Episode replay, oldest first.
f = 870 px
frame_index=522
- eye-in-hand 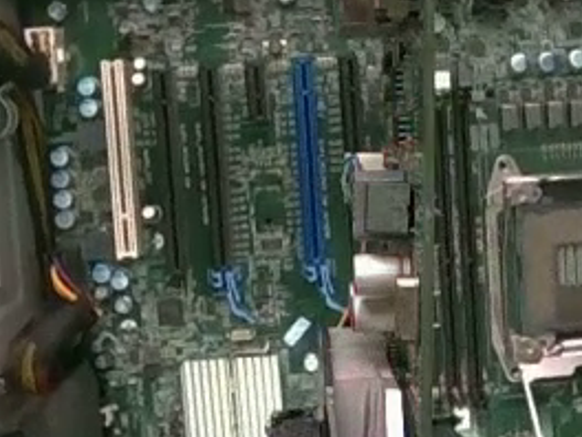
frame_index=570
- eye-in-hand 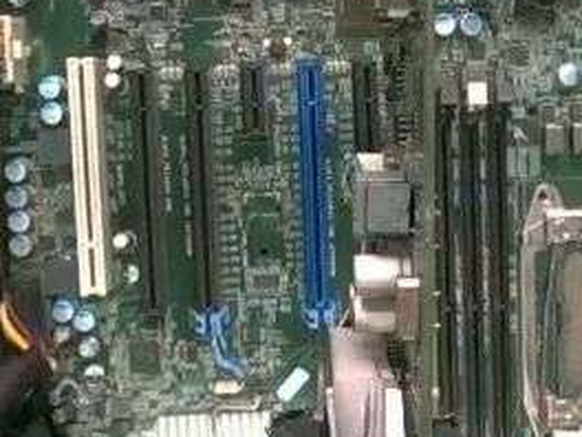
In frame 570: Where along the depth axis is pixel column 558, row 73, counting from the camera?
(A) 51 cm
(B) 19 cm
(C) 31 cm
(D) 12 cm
C
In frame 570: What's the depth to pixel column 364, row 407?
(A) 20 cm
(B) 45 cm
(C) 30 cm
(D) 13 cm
D
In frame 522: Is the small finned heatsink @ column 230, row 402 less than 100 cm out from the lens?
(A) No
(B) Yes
B
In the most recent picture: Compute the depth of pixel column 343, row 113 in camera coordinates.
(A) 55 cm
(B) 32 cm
B
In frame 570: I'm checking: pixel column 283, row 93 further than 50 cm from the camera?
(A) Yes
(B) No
B
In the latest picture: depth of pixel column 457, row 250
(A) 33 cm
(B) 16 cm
A
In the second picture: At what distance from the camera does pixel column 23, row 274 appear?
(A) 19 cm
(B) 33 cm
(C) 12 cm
B
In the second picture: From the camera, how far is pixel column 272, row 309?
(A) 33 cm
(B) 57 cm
A
